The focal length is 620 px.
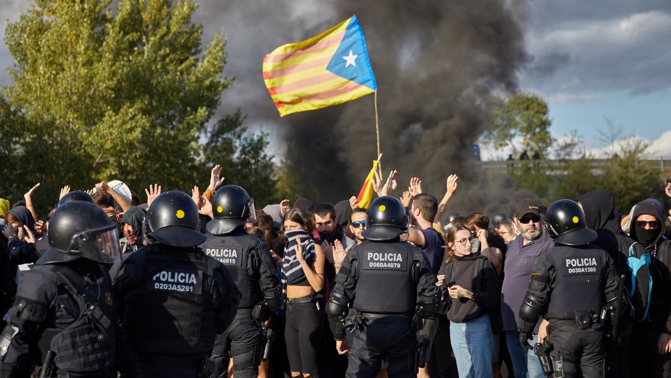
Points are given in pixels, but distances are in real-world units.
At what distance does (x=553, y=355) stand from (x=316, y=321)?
2.17 metres

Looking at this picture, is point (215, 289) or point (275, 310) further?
point (275, 310)

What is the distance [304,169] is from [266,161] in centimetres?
727

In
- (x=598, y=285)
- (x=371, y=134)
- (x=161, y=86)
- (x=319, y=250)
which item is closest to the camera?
(x=598, y=285)

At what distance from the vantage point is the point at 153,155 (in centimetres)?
2075

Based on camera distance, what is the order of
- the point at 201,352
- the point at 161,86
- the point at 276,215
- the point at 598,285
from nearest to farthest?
the point at 201,352, the point at 598,285, the point at 276,215, the point at 161,86

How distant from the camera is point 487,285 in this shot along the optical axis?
5.77 metres

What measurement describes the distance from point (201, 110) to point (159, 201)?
18606 millimetres

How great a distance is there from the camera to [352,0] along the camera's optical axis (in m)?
31.2

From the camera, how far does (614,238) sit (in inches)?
229

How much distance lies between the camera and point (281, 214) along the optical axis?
25.2ft

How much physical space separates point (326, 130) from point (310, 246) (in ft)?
84.6

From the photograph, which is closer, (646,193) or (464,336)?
(464,336)

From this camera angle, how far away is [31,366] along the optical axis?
318 cm

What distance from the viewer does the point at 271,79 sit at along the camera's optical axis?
11.3 m

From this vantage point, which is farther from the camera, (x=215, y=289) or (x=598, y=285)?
(x=598, y=285)

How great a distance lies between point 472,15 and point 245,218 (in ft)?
85.1

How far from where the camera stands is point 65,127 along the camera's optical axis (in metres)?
18.5

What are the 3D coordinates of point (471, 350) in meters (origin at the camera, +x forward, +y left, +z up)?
(5.71, -1.26, -1.49)

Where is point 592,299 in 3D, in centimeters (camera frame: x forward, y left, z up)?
(488, -203, -87)

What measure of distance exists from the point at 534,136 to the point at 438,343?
48.1 metres

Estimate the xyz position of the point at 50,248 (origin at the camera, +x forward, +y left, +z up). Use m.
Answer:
(3.36, 1.55, -0.32)

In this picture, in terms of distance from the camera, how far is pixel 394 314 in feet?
16.0
